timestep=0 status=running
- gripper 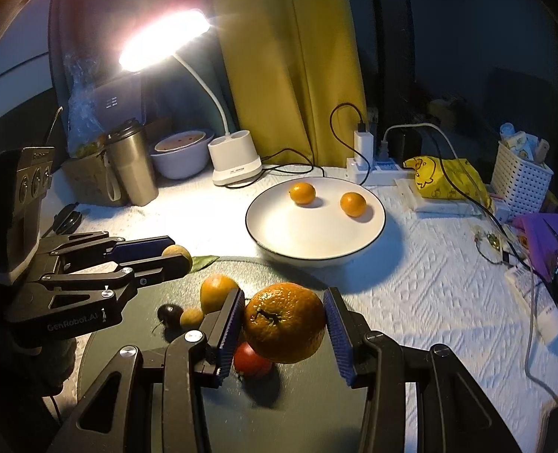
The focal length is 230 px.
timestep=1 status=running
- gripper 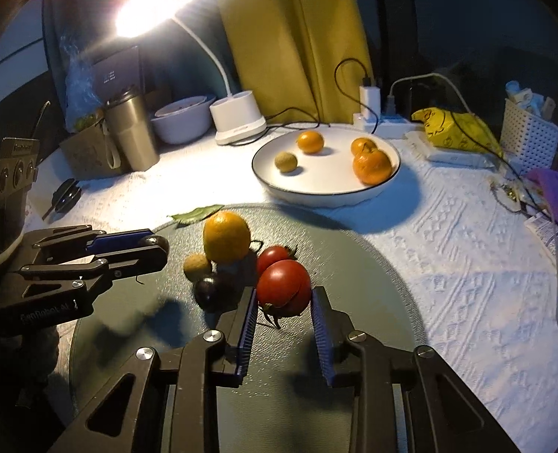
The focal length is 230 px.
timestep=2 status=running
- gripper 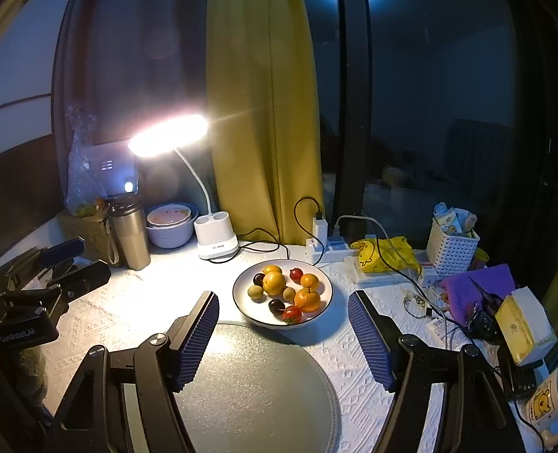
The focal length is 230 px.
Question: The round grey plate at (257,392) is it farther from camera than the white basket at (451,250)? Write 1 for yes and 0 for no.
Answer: 0

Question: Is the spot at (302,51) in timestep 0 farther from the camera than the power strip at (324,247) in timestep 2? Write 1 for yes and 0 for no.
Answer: 0

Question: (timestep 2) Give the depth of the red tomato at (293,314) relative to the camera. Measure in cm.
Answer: 33.9

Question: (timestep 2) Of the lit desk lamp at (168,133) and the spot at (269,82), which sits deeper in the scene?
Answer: spot at (269,82)

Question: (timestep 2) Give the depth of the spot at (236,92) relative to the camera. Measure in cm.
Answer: 39.0

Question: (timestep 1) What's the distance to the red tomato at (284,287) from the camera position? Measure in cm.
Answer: 11.0

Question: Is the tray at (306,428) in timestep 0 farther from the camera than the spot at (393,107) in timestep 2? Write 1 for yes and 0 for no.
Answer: 0

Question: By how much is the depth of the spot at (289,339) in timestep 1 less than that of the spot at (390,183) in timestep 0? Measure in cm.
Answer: 22.9

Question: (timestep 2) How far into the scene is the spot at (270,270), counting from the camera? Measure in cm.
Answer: 44.1

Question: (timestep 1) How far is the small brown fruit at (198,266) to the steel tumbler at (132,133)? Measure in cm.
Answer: 32.6

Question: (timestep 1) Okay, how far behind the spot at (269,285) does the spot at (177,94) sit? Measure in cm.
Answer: 36.3

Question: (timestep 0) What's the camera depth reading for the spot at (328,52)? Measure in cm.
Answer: 29.1

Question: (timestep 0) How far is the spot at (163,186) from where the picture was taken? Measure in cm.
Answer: 46.6

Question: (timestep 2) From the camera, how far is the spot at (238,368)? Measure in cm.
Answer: 27.4

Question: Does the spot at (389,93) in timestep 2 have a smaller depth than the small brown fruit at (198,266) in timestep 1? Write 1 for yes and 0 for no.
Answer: 0

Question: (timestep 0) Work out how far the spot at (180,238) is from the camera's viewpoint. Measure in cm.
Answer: 31.6

